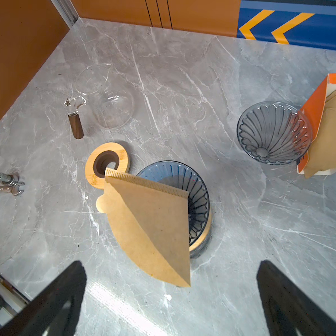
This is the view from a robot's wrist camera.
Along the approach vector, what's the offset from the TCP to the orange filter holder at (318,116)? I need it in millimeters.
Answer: Around 220 mm
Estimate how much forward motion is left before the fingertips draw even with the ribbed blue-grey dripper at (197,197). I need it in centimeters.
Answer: Around 11.5 cm
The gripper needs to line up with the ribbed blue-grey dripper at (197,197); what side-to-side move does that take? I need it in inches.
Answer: Right 1.2 in
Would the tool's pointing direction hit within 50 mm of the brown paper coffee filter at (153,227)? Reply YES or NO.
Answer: YES
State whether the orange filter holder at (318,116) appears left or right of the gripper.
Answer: Right
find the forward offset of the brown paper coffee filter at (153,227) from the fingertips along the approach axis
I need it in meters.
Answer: Around 0.063 m
